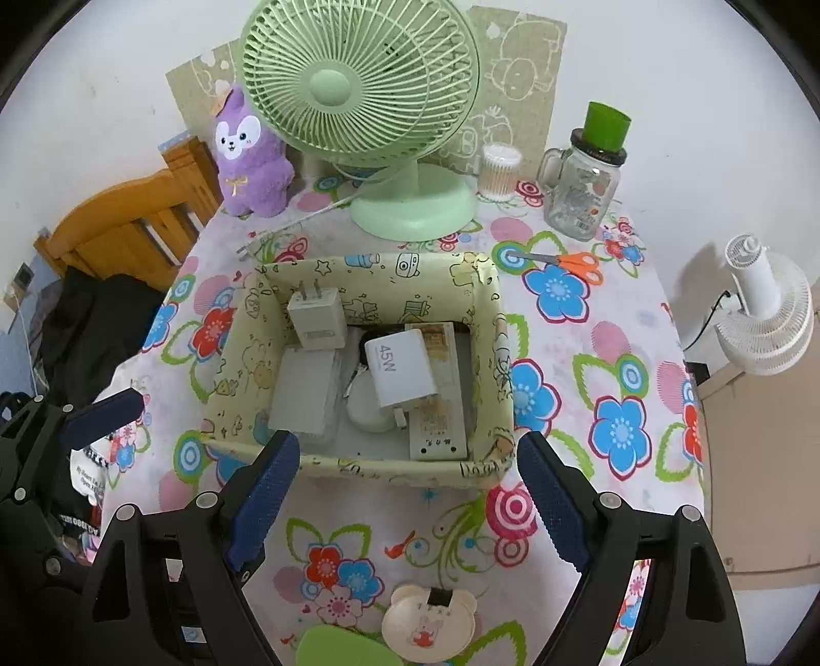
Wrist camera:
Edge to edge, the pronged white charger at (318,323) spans 44 millimeters.
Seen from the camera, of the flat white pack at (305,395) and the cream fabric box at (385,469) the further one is the flat white pack.
